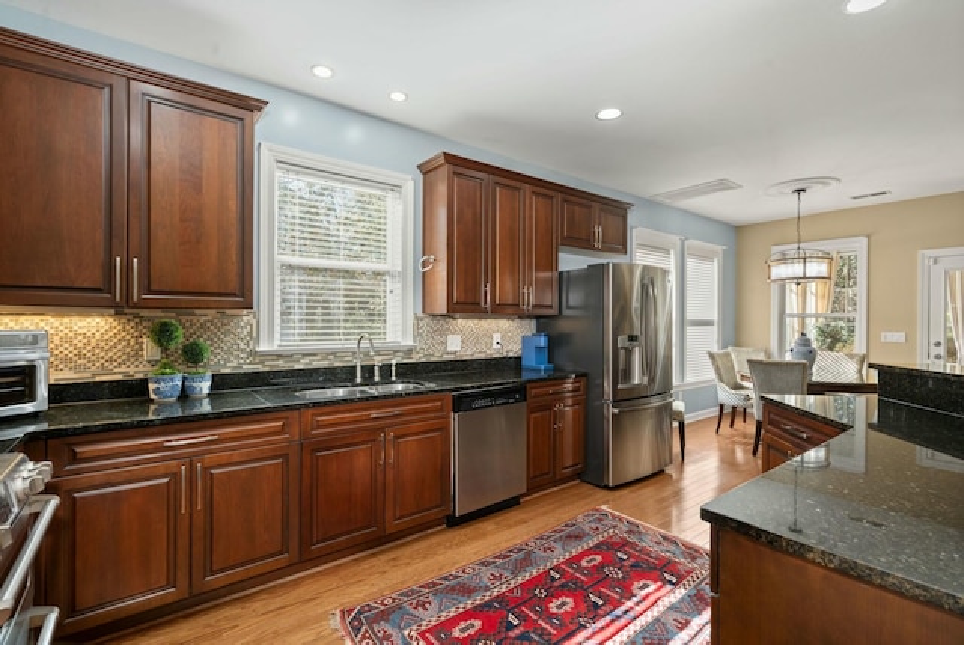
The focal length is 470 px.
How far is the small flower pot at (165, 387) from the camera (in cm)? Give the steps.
Edge pixels: (147, 386), (182, 386)
True span ~ 17.2 cm
Span in the image = 182 - 147 = 35 px
Depth = focal length * true span / span in the image = 470 * 17.2 / 35 = 231.0 cm
